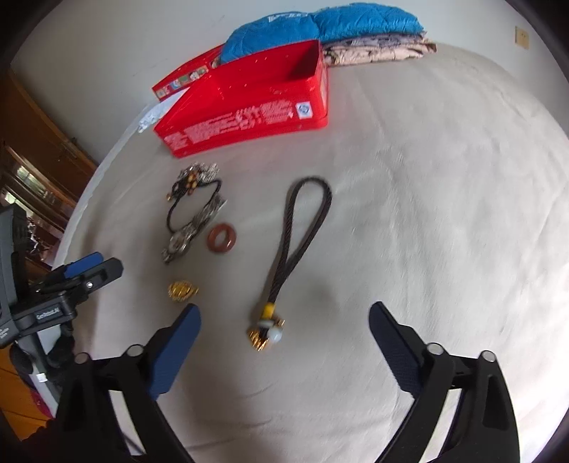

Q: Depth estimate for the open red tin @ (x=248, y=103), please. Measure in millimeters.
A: 210 millimeters
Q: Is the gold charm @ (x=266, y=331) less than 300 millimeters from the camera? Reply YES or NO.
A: YES
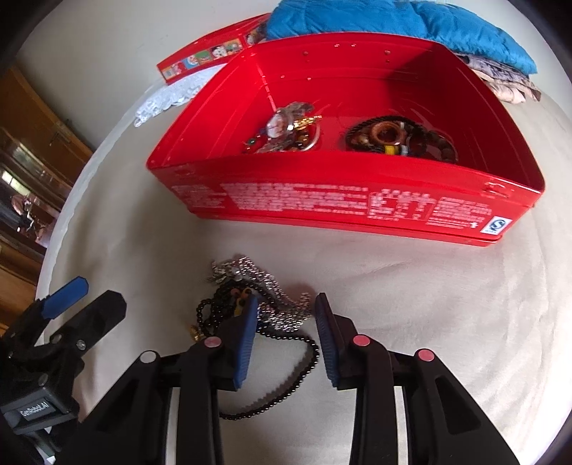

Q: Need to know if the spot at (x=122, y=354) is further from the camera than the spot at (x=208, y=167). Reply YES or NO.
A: YES
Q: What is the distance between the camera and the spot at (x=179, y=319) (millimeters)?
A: 144 millimeters
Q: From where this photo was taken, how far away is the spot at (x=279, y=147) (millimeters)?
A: 173 millimeters
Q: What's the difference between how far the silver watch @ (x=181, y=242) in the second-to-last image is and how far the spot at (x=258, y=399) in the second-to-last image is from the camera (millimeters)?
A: 83 millimeters
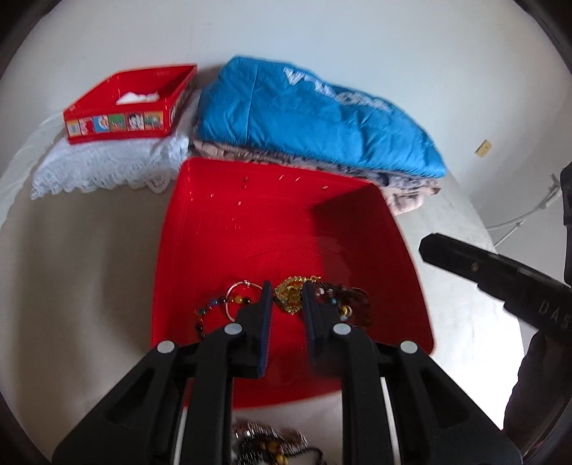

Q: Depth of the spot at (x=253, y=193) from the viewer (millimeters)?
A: 272 millimeters
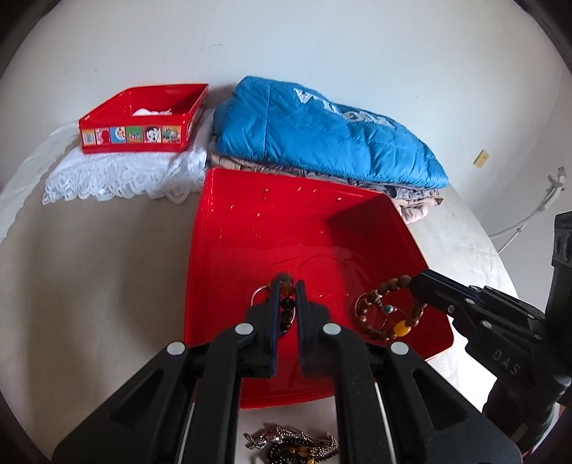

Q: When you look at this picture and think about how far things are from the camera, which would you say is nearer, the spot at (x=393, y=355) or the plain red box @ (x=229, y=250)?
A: the spot at (x=393, y=355)
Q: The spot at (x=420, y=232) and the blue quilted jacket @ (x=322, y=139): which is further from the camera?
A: the spot at (x=420, y=232)
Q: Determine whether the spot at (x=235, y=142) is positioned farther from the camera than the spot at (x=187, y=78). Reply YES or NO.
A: NO
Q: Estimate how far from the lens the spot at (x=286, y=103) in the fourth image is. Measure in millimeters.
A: 317 millimeters
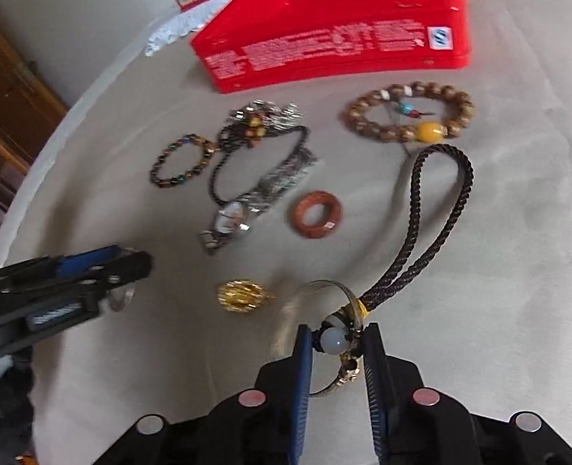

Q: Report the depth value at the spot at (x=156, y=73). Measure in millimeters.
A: 473 millimeters
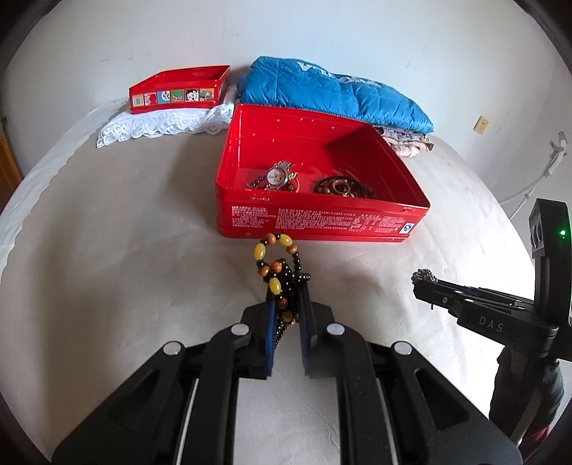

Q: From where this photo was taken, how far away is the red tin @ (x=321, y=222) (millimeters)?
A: 225 millimeters
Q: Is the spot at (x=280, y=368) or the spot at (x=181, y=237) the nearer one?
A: the spot at (x=280, y=368)
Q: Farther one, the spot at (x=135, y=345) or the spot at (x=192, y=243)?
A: the spot at (x=192, y=243)
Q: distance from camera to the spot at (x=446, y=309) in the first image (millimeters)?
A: 116 millimeters
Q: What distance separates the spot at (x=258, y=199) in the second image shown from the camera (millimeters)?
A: 127 millimeters
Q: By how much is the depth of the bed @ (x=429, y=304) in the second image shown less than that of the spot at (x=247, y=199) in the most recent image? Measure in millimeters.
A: 85 millimeters
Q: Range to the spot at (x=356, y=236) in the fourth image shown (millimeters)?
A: 320 millimeters
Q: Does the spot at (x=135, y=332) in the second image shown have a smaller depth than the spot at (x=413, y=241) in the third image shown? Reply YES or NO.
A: YES
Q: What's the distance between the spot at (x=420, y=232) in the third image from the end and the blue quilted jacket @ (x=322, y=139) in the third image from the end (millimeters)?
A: 265 millimeters
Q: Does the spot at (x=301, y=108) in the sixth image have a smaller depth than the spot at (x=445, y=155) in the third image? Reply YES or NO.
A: YES
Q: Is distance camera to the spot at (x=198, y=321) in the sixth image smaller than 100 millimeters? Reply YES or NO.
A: NO
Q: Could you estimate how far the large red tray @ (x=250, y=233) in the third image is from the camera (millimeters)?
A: 262 millimeters
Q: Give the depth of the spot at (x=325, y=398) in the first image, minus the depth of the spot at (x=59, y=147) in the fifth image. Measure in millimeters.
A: -428 millimeters
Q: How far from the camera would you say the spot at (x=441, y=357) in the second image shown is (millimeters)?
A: 91 millimeters
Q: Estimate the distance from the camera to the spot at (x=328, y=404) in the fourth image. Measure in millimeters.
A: 160 millimeters
